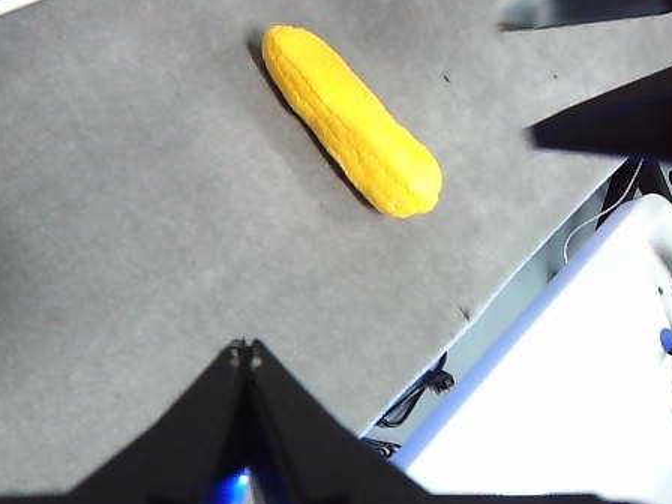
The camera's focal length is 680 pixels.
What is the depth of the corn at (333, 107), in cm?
38.5
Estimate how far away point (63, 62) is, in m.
0.340
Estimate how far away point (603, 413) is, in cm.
43.4
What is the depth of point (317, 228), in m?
0.379
